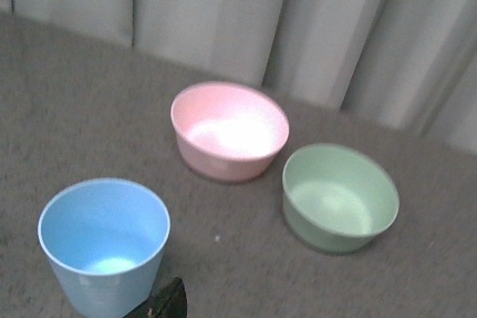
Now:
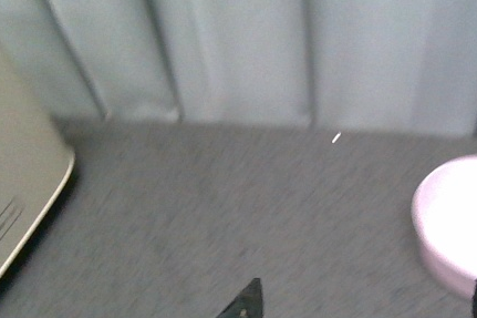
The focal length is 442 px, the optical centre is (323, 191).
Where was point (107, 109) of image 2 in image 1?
out of view
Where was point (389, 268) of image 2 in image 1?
[151, 146]
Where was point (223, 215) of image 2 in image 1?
[25, 85]
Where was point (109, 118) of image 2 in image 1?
out of view
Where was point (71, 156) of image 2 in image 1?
out of view
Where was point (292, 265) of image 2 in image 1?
[74, 128]
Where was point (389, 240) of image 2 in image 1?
[159, 130]
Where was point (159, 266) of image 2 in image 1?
out of view
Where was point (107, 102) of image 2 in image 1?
out of view
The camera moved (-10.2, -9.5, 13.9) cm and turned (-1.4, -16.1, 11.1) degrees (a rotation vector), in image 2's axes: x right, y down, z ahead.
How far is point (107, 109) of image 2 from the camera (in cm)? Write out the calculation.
Same point in image 1: out of view, so can't triangulate
Depth by eye ≈ 47.1 cm
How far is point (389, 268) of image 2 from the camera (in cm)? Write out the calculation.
Same point in image 1: (151, 146)
Lens distortion: small
Without the rotation = (151, 146) rotated by (1.4, 16.1, -11.1) degrees = (276, 159)
Parallax in x = 276 - 389 = -113 px
Pixels from centre = 276 - 323 = -47 px
Depth = (focal length * move right - pixels from centre * move ahead) / parallax = (442 * (-10.2) - (-47) * 13.9) / (-113) = (-4508.4 - (-653.3)) / (-113) = -3855.1 / (-113) = 34.1 cm
